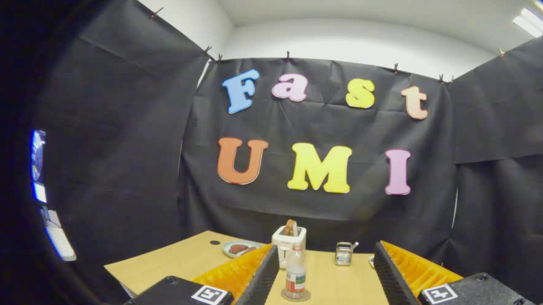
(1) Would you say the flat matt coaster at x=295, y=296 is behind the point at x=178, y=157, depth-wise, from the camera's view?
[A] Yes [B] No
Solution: B
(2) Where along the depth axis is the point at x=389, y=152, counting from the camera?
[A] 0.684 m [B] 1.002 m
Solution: B
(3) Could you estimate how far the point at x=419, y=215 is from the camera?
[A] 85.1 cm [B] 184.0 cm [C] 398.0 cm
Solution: A
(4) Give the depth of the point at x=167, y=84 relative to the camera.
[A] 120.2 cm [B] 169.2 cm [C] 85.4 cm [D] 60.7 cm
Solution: A
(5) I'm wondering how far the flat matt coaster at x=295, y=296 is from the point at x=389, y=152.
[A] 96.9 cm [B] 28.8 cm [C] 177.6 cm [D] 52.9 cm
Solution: A
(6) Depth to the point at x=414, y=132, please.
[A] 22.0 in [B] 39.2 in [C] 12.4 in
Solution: B
